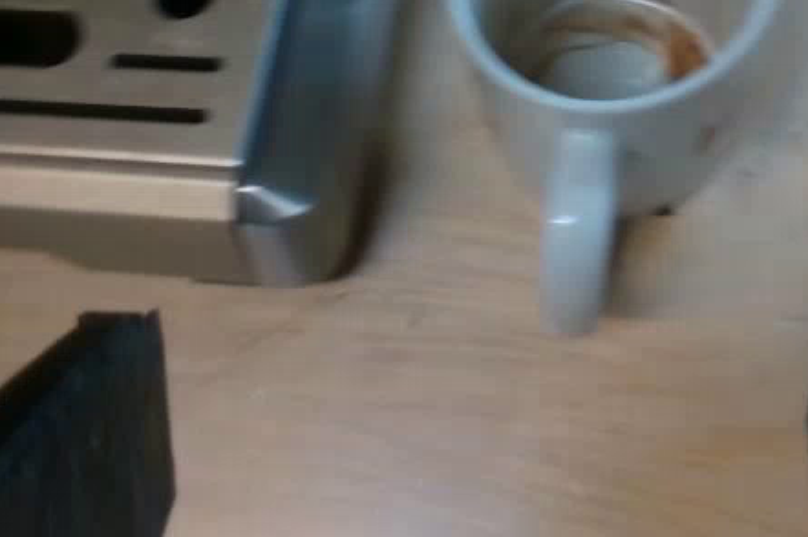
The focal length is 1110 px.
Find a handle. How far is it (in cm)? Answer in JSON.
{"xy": [584, 185], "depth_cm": 27.6}
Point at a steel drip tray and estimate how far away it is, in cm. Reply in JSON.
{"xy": [125, 79], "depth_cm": 33.4}
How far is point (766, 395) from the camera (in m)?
0.332
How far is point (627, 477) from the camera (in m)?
0.328
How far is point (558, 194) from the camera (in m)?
0.276
